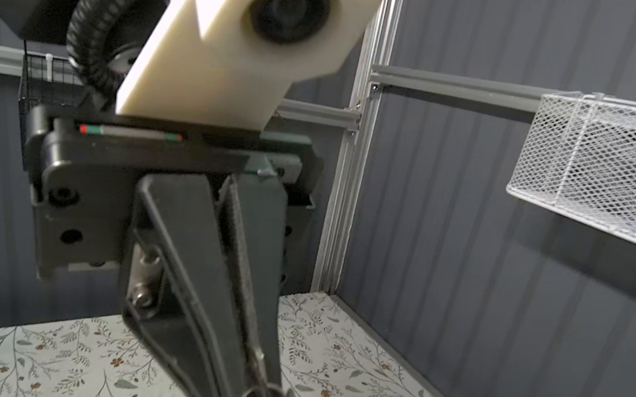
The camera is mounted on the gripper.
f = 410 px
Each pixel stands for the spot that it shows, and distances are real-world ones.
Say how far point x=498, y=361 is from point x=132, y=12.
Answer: About 0.665m
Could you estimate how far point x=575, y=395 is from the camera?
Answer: About 0.531m
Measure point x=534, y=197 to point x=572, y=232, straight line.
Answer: About 0.132m
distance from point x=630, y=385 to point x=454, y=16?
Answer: About 0.568m
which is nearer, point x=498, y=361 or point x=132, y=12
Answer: Point x=132, y=12
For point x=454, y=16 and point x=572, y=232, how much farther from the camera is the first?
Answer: About 0.175m
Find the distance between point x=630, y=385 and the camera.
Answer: About 0.483m
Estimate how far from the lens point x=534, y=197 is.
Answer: About 0.467m
